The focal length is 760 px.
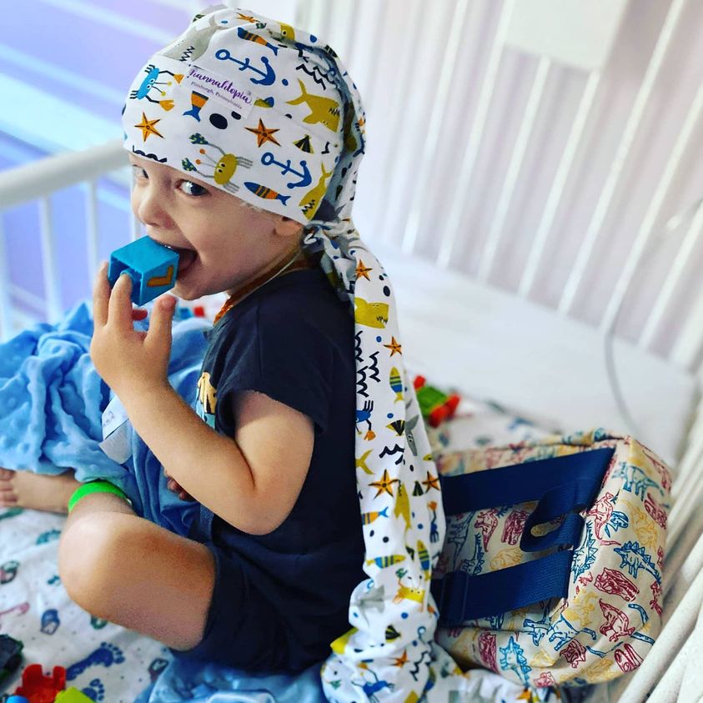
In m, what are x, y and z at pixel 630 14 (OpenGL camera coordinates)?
(0.45, 0.54, -1.22)

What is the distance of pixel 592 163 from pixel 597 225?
0.11 metres

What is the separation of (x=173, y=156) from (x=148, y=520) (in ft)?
1.28

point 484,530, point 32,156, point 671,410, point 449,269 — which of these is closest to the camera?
point 484,530

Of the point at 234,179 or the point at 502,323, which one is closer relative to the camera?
the point at 234,179

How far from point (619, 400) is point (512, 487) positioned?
1.49 ft

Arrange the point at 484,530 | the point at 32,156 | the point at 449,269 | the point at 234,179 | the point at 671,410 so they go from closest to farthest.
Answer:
1. the point at 234,179
2. the point at 484,530
3. the point at 671,410
4. the point at 449,269
5. the point at 32,156

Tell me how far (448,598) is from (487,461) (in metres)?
0.20

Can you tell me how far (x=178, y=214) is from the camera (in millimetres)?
771

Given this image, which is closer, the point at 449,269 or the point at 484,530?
the point at 484,530

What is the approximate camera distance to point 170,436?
30.0 inches

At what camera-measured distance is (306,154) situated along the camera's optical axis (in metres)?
0.77

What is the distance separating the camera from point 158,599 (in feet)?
2.56

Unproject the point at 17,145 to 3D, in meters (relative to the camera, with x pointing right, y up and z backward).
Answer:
(-0.84, 0.52, -1.92)

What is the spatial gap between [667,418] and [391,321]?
63 centimetres

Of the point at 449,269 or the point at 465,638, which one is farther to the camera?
the point at 449,269

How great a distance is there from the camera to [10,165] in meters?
1.98

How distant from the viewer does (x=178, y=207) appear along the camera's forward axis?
77cm

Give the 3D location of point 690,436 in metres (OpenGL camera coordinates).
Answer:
(0.54, -0.14, -1.22)

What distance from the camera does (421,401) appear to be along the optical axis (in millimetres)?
1211

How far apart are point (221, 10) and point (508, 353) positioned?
2.53 feet

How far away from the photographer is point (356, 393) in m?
0.82

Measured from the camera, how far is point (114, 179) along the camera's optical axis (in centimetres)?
183
